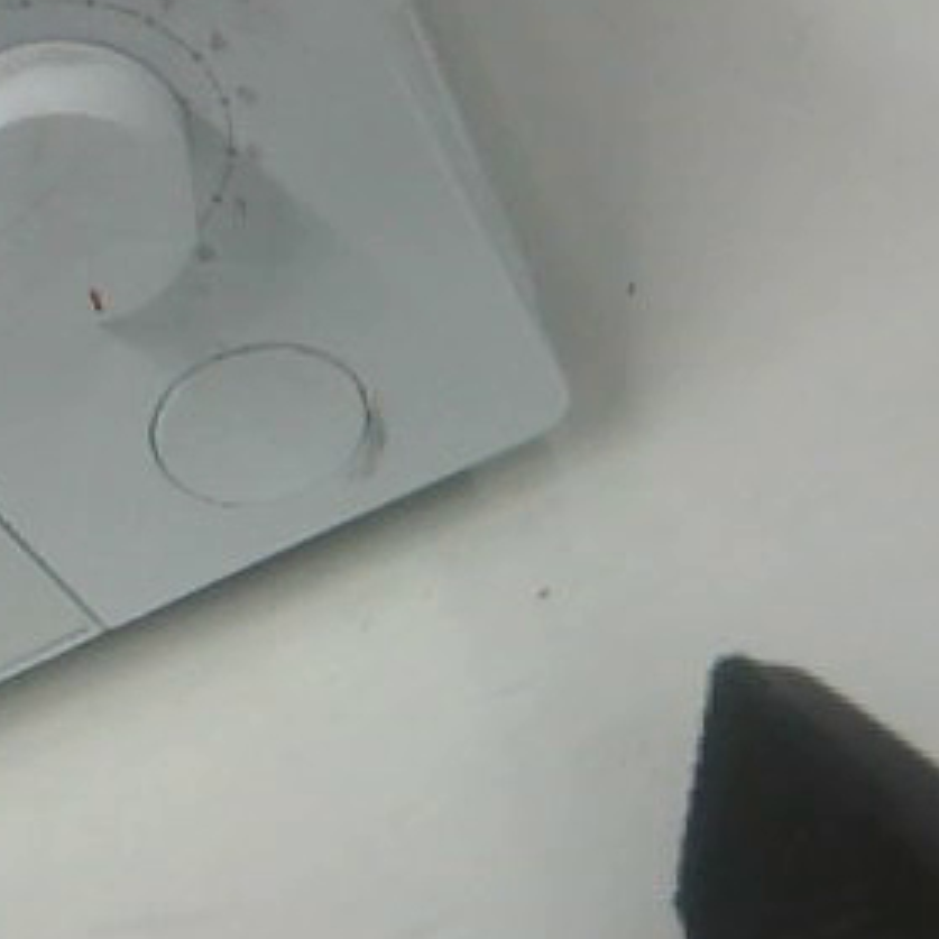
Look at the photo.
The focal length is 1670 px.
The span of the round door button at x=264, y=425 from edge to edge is thirty-six millimetres.
